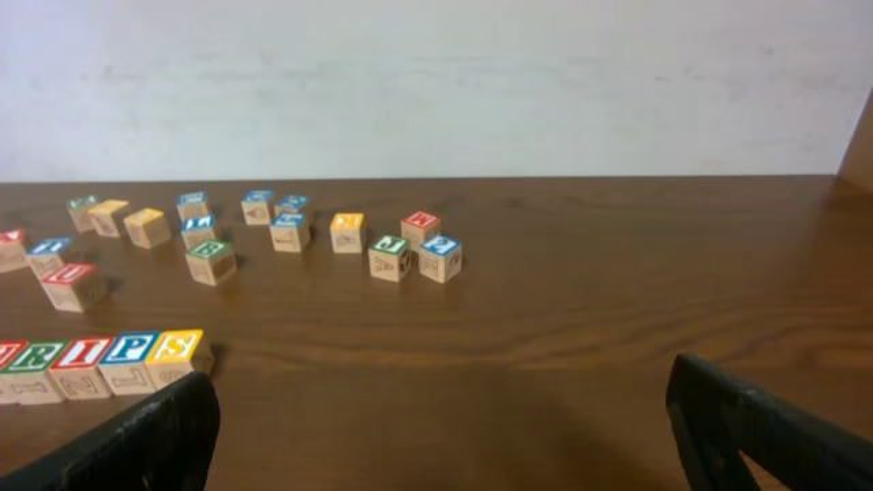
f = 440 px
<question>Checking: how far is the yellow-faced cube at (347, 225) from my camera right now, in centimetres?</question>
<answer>44.4 centimetres</answer>
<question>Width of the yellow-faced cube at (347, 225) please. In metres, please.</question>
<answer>0.034 metres</answer>
